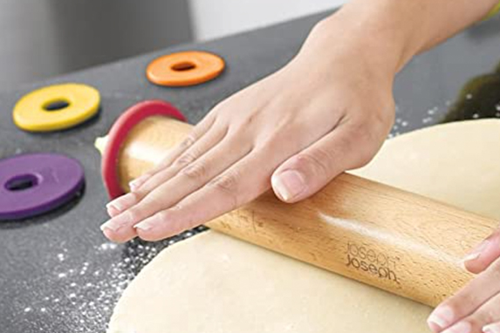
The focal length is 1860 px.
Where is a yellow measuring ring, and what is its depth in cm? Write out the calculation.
Position in the image: (56, 106)
Edge pixels: (13, 116), (100, 98)
Size in the image = √((100 − 13)² + (116 − 98)²) = 89 px
Real size ≈ 5.5 cm
Distance = focal length × real size / size in the image = 1860 × 5.5 / 89 = 114.9 cm
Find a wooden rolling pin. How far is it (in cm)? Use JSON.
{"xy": [417, 253], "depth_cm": 90.0}
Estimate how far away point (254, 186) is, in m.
0.955
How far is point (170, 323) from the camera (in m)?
0.941
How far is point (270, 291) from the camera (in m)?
0.954
